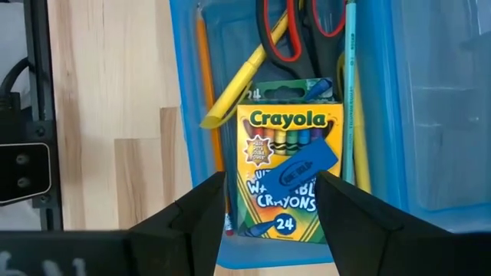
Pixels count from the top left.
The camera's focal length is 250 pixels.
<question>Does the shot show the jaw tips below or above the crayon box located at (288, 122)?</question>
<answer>Below.</answer>
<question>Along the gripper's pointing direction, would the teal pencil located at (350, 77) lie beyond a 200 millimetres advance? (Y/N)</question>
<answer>N.</answer>
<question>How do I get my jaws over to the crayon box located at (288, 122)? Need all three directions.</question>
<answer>16 millimetres to the right, then 7 millimetres up, then 66 millimetres forward.</answer>
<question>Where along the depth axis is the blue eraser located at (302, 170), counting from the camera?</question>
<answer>~167 millimetres.</answer>
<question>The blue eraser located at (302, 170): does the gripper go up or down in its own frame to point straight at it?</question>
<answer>Down.</answer>
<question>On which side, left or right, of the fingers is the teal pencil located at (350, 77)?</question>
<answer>Right.</answer>
